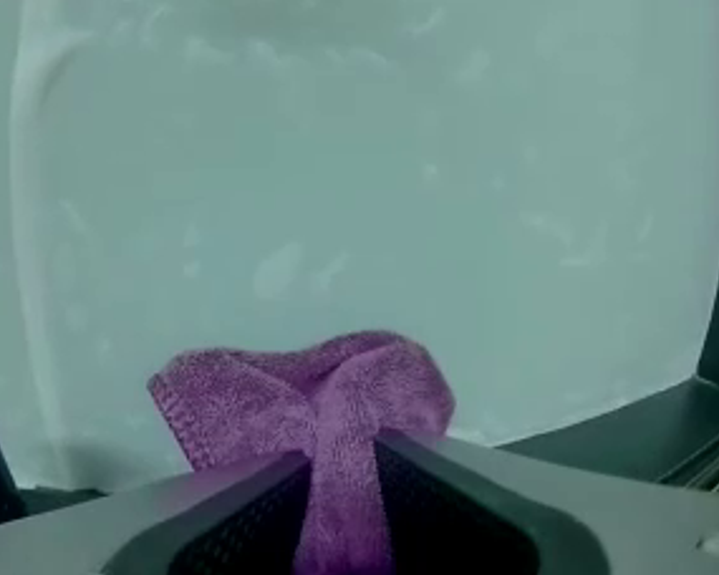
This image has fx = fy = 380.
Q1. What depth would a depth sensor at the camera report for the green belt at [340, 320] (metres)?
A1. Not in view.

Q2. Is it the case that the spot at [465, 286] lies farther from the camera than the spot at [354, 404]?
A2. Yes.

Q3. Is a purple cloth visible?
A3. Yes.

